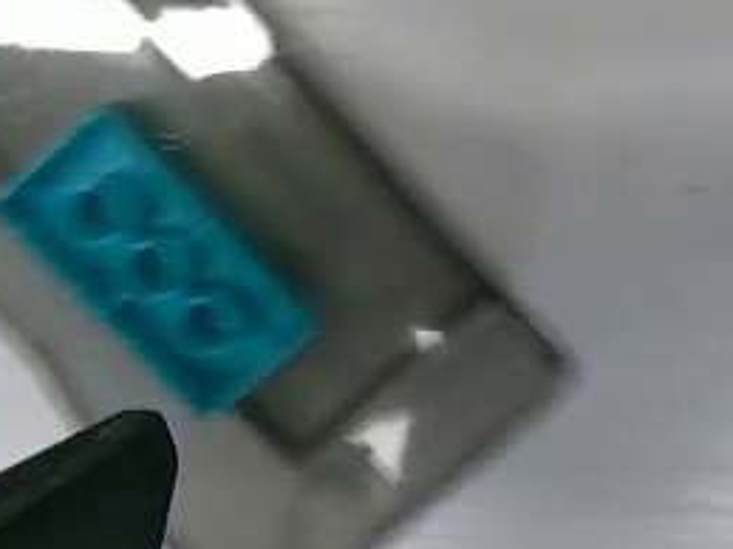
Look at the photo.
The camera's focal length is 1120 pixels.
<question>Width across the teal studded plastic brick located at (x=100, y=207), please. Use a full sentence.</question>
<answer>Measured across, the teal studded plastic brick located at (x=100, y=207) comes to 33 millimetres.</answer>
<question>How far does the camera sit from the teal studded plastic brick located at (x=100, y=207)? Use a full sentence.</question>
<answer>The distance from the camera to the teal studded plastic brick located at (x=100, y=207) is 227 millimetres.</answer>
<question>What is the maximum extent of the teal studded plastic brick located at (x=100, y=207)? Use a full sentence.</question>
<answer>The span of the teal studded plastic brick located at (x=100, y=207) along its longest direction is 63 millimetres.</answer>
